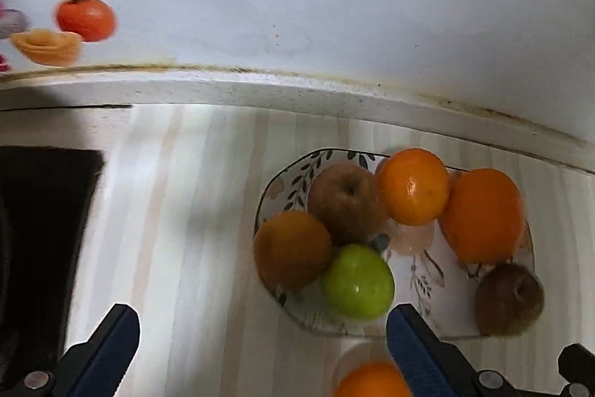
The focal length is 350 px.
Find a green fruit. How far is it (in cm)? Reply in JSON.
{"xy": [358, 282], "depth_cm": 23.0}
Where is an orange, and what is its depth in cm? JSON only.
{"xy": [481, 220], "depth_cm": 24.1}
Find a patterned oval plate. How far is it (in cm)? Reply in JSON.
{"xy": [430, 280], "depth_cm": 28.2}
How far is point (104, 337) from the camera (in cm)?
9.1
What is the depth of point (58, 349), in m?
0.25
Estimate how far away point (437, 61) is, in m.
0.26
